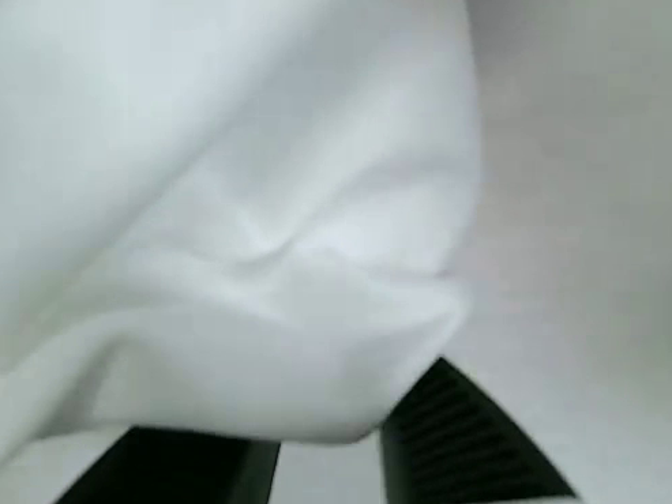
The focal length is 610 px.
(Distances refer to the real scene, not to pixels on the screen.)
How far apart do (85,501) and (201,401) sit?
3.3 cm

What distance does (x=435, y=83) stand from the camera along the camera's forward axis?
152 mm

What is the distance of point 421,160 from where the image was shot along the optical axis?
0.508 ft

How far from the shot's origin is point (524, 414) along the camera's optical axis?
168 mm

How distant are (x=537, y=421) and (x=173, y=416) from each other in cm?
9.9

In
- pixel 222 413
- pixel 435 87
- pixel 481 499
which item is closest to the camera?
pixel 481 499

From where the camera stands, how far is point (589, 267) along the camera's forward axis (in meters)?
0.151

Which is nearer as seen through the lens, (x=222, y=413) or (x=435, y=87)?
(x=222, y=413)

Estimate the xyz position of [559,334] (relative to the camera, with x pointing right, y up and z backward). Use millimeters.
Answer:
(58, -21, -159)

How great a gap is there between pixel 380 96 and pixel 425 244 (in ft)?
0.129

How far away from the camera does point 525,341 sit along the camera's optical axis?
160mm

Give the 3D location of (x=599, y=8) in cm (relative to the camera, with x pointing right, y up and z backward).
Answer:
(5.5, 5.1, -12.9)

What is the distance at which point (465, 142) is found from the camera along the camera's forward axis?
15.3 cm

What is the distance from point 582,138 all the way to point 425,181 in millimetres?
38

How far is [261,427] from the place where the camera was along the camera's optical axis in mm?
124

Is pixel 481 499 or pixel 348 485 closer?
pixel 481 499

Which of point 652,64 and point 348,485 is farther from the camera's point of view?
point 348,485

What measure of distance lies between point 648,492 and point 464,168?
4.29 inches

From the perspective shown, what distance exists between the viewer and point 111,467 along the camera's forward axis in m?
0.104

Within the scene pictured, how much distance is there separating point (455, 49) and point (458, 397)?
0.080m

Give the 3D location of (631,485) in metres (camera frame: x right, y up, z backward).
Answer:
(0.084, -0.067, -0.176)

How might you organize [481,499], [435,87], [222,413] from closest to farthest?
[481,499]
[222,413]
[435,87]

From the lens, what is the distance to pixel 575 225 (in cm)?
14.7
